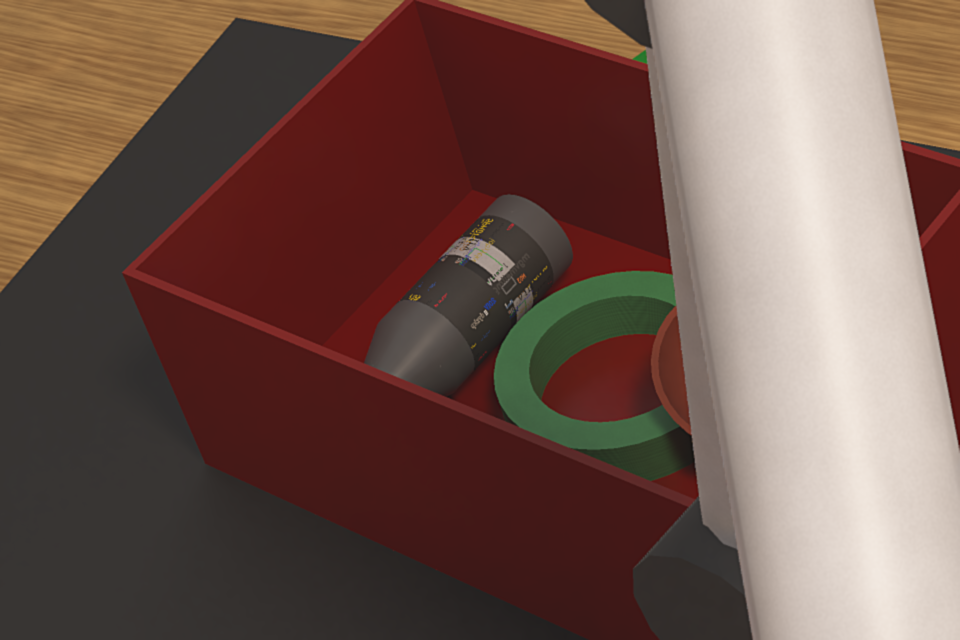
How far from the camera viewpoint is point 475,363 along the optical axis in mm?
1219

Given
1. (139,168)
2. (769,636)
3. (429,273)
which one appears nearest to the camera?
(769,636)

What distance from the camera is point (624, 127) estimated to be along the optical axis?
1.215 meters

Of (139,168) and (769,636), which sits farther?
(139,168)

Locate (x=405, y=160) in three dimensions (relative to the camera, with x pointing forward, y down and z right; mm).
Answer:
(1281, -74, -35)

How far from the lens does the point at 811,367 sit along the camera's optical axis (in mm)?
605

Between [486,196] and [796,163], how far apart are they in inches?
28.04

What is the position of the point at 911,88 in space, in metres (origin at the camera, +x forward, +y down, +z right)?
(2.288, -0.192, 0.358)

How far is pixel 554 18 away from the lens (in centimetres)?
246.6

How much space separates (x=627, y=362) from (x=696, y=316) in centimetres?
46.3

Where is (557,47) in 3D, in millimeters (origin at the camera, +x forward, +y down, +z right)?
(1205, -119, 34)

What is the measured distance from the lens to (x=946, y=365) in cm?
110.9

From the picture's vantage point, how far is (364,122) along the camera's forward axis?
1249 millimetres

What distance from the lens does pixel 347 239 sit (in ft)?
4.152

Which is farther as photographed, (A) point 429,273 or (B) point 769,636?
(A) point 429,273

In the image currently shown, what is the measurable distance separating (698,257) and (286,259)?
0.622m

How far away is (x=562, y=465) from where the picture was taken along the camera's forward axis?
3.386ft

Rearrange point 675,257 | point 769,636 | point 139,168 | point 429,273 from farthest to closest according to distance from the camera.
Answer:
point 139,168 > point 429,273 > point 675,257 > point 769,636

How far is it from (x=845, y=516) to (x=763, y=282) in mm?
56

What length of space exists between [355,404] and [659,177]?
20.0cm

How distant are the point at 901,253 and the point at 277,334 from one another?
1.714 feet

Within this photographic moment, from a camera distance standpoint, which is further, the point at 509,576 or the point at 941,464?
the point at 509,576

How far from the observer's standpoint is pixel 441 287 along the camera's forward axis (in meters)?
1.216
